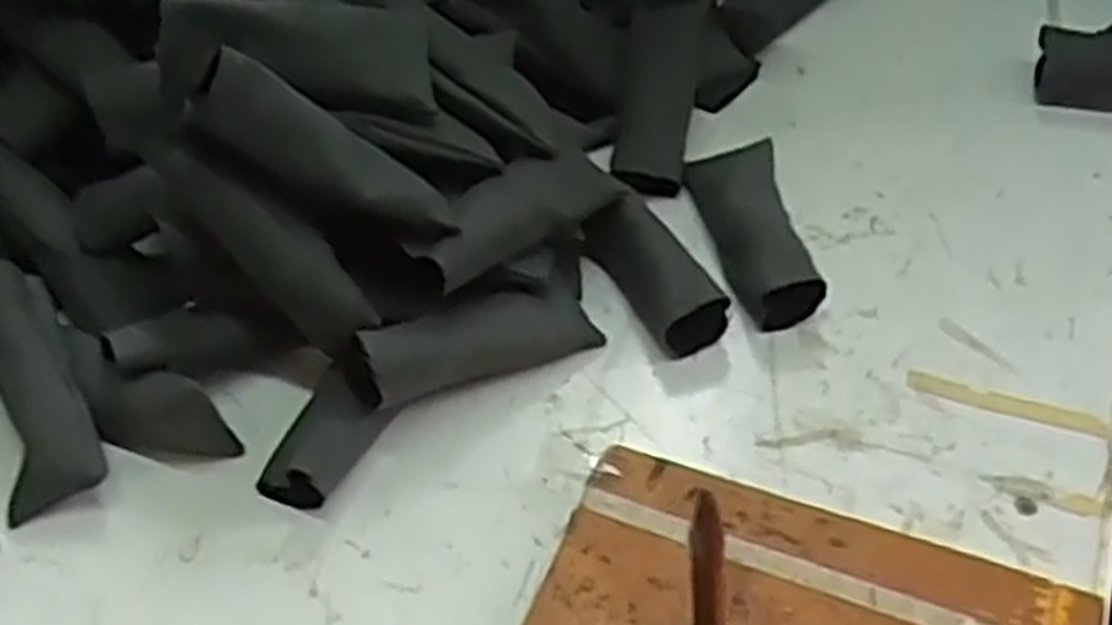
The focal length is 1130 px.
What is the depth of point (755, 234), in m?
0.486
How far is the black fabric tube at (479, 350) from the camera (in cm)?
44.7
